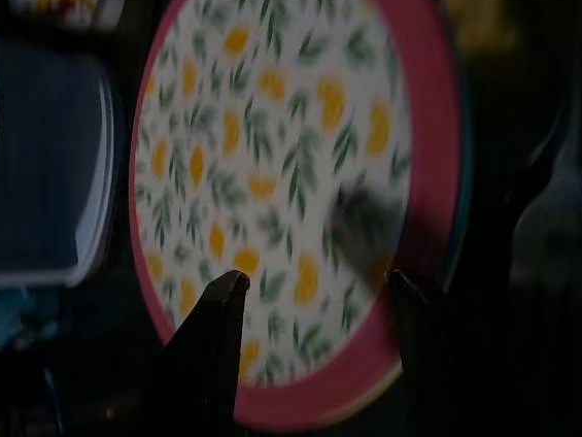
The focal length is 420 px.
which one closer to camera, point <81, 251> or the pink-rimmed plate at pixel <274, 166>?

the pink-rimmed plate at pixel <274, 166>

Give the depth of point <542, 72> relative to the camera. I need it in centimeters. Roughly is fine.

11 centimeters

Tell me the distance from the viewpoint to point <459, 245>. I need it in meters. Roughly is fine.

0.11 meters

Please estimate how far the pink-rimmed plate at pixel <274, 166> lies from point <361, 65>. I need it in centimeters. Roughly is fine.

5 centimeters

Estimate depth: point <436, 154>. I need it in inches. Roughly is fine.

4 inches

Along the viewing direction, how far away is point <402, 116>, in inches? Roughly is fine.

5 inches

